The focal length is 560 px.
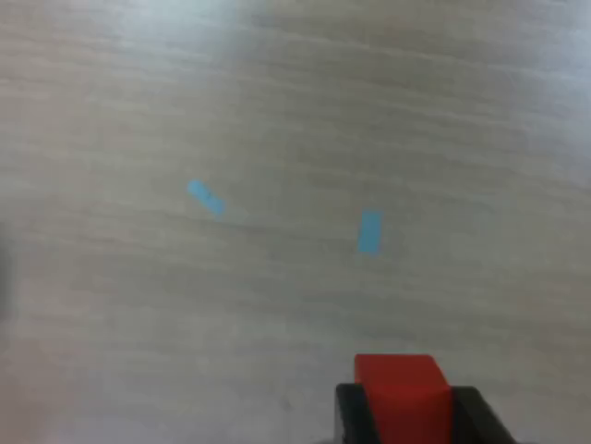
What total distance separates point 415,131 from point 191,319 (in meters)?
0.17

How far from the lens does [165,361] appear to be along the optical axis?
1.115 feet

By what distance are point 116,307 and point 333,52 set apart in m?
0.19

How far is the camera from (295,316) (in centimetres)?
33.1

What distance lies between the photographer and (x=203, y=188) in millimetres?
310

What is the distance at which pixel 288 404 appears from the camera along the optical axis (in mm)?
347

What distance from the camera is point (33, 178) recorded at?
310 mm

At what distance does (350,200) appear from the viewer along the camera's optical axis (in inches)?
12.26

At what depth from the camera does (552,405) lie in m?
0.34

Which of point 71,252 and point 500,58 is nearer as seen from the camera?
point 500,58

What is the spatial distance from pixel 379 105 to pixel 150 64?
12.1cm

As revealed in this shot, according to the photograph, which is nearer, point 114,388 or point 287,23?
point 287,23

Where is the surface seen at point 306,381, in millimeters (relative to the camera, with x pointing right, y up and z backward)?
(7, -95, -343)

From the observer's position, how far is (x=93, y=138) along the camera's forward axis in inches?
11.94

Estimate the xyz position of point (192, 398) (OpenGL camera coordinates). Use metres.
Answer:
(-0.062, -0.106, -0.347)

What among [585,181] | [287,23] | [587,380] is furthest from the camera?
[587,380]

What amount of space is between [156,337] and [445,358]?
172mm

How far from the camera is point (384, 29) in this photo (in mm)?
287

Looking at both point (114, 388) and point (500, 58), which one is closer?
point (500, 58)

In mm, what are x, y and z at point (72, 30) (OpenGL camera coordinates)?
(-112, 97, -289)

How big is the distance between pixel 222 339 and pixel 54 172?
5.22 inches

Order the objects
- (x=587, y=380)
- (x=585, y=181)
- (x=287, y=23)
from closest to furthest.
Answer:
(x=287, y=23)
(x=585, y=181)
(x=587, y=380)

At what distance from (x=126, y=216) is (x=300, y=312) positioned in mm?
113
